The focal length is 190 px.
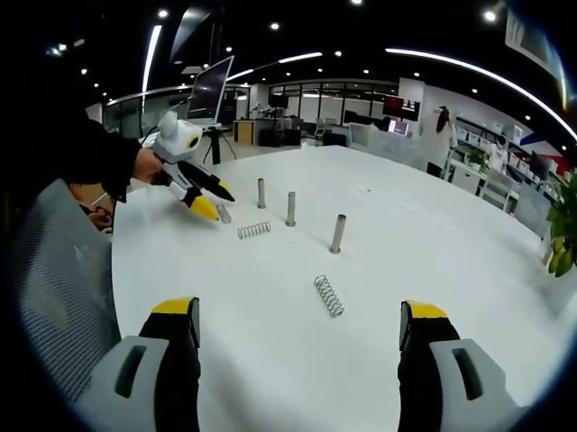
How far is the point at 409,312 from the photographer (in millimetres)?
70

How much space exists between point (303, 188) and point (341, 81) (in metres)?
6.373

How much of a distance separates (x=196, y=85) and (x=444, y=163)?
7.991 feet

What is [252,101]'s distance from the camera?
5513 mm

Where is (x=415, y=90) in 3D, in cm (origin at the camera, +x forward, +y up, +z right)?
(367.3, 366.6, 334.5)

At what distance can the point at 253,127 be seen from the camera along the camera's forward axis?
14.908 feet

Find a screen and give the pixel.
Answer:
(209,90)

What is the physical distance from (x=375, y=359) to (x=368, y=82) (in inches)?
259.37

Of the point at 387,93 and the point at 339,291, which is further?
the point at 387,93

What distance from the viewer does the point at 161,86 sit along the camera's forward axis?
12.402 ft

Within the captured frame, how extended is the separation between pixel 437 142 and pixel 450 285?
86.90 inches

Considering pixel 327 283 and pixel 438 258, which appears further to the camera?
pixel 438 258

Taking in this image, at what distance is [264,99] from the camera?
5.616 m

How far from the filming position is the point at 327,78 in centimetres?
494.5

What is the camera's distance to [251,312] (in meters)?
0.179

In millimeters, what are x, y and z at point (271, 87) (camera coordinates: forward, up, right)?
(5558, 4698, -870)

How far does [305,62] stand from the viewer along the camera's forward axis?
429.3 cm

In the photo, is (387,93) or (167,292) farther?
(387,93)

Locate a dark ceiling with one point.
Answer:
(343, 37)
